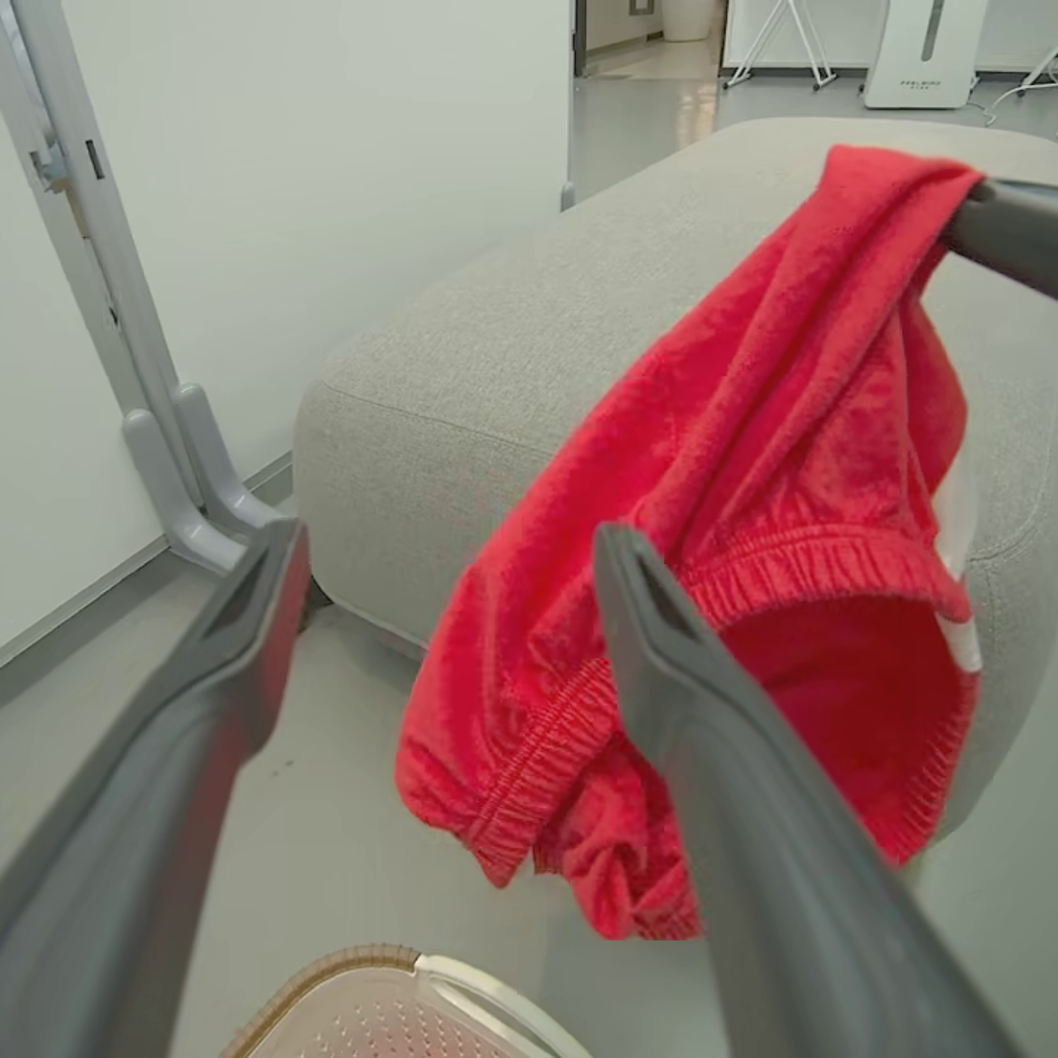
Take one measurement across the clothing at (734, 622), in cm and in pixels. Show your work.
Real span ≈ 20.2 cm
Opposite edges: (595, 926), (946, 161)
Span in pixels = sqrt((946 - 595)^2 + (926 - 161)^2) = 842 px
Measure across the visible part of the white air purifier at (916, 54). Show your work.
Real span ≈ 35.3 cm
Opposite edges: (877, 54), (976, 54)
Span in pixels = 976 - 877 = 99 px
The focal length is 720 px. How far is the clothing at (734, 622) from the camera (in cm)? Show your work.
Distance from the camera = focal length * real span / span in pixels = 720 * 20.2 / 842 = 17.3 cm
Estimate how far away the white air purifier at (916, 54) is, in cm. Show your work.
Distance from the camera = focal length * real span / span in pixels = 720 * 35.3 / 99 = 256.7 cm
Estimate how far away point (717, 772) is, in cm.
7.1
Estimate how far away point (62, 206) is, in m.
0.66
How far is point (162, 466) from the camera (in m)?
0.81
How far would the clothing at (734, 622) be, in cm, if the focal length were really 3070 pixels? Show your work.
Distance from the camera = focal length * real span / span in pixels = 3070 * 20.2 / 842 = 73.7 cm
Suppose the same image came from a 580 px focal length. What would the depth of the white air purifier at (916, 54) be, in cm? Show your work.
Distance from the camera = focal length * real span / span in pixels = 580 * 35.3 / 99 = 206.8 cm
